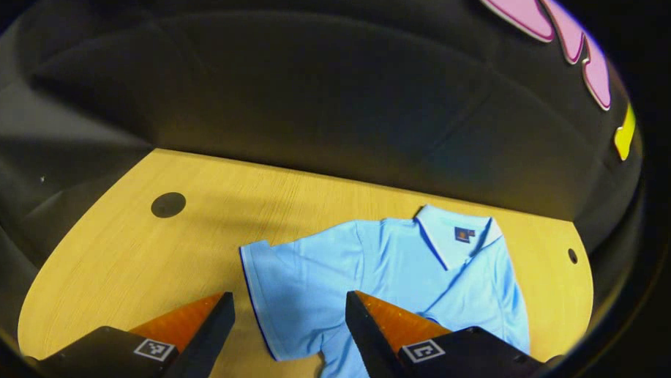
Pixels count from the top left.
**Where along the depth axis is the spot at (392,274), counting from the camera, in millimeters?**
Maybe 282 mm.

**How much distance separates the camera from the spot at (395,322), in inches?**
About 3.8 in.

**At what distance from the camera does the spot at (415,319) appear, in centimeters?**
Roughly 9.9 cm from the viewpoint.

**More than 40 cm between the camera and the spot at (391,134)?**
no

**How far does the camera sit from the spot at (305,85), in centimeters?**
It's about 22.4 cm away.

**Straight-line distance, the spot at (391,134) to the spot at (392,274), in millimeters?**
Around 201 mm.

